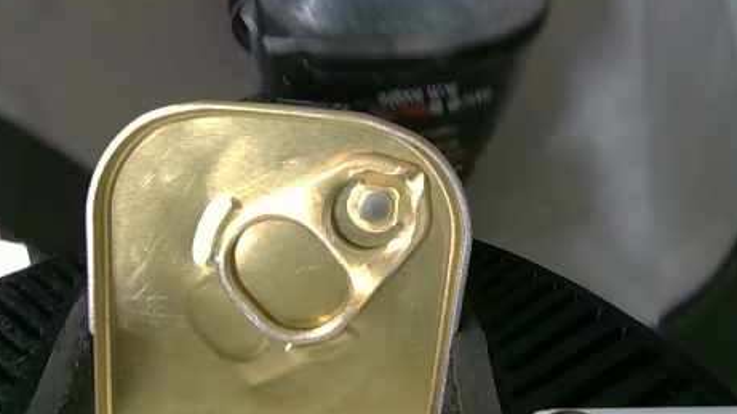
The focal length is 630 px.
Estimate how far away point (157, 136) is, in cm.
8.8
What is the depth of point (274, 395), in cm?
9.4
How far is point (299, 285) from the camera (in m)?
0.091
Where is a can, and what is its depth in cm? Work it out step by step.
Location: (280, 248)
Opposite edges: (96, 350), (446, 350)
Size in pixels = 446 - 96 = 350 px
Physical size ≈ 5.2 cm
Depth = focal length × physical size / size in pixels = 630 × 5.2 / 350 = 9.4 cm
